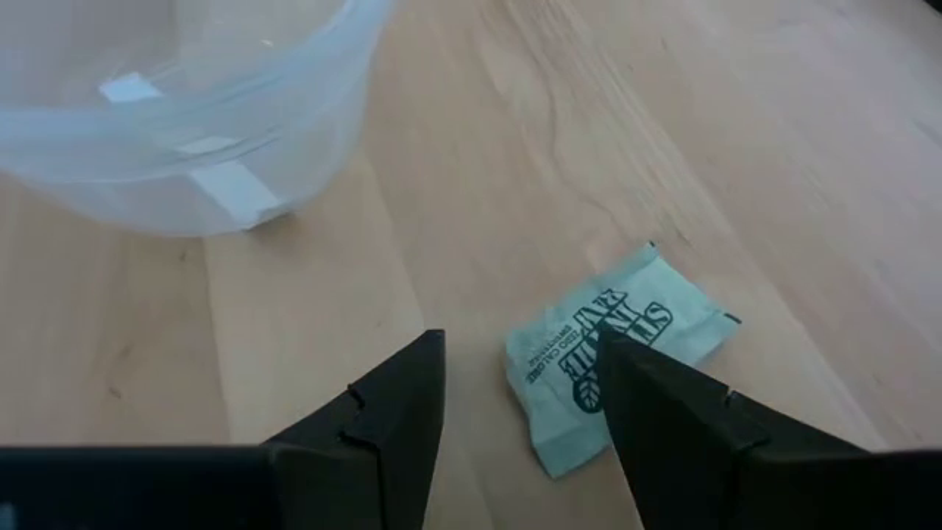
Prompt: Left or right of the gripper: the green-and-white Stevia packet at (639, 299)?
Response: Right.

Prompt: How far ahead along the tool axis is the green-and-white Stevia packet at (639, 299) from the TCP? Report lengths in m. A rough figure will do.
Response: 0.01 m.

